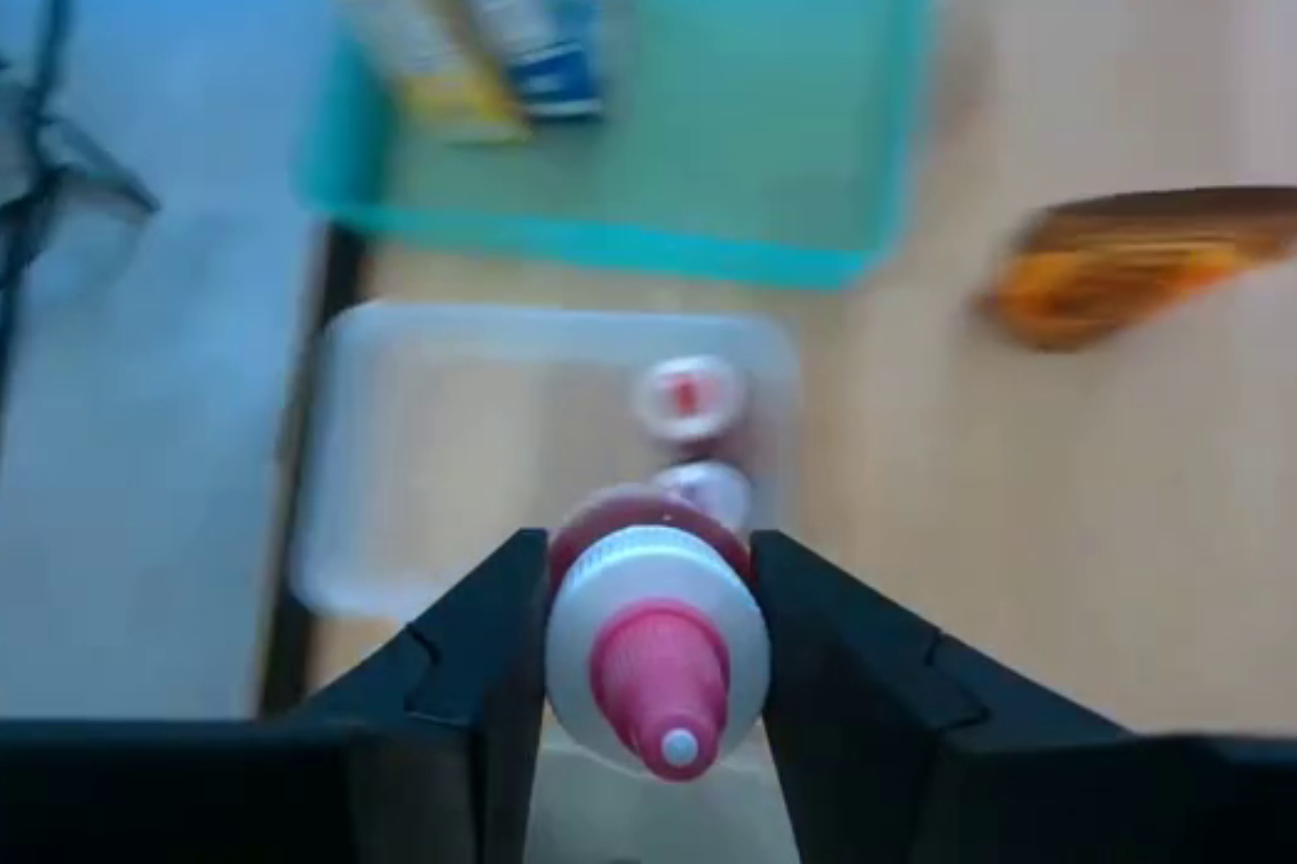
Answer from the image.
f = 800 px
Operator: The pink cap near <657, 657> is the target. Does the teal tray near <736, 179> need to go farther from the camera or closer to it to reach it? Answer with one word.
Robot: closer
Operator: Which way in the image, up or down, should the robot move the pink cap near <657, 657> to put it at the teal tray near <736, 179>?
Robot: up
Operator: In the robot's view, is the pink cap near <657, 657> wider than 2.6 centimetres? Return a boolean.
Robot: false
